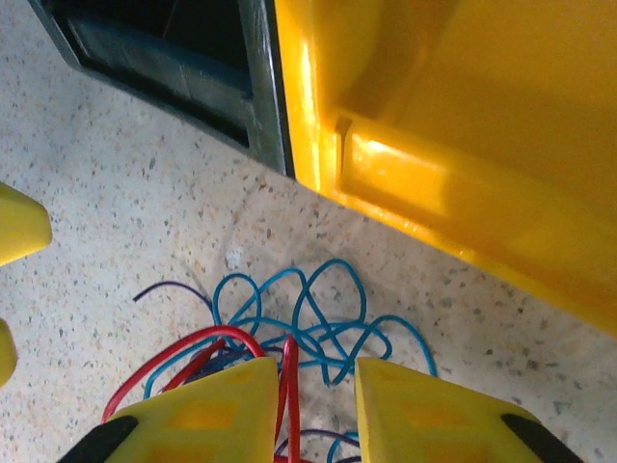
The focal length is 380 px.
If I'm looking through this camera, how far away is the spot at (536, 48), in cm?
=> ~10.9 centimeters
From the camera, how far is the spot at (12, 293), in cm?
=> ~21.7 centimeters
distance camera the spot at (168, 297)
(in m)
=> ~0.168 meters
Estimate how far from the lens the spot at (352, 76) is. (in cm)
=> ~8.8 centimeters
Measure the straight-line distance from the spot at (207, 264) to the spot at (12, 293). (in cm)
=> ~14.4 centimeters
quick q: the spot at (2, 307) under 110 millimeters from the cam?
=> no
